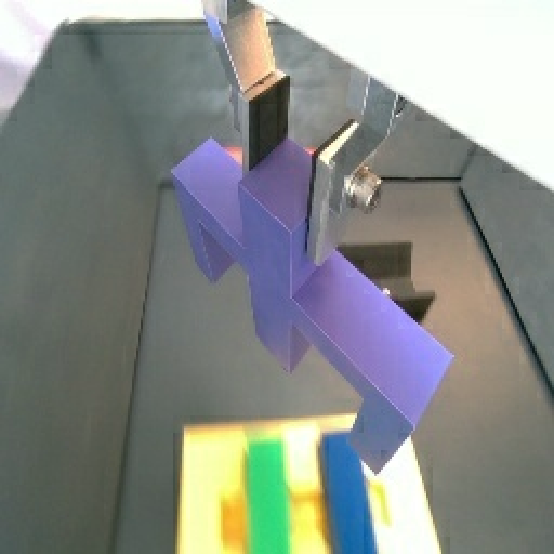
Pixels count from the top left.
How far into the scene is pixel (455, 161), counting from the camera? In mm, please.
624 mm
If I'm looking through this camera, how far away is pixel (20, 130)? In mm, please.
407 mm
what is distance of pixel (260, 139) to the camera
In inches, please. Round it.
6 in
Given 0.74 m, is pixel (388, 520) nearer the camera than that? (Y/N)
Y
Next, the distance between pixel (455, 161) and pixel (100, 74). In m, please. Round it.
0.63 m
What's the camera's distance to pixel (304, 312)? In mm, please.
165 mm
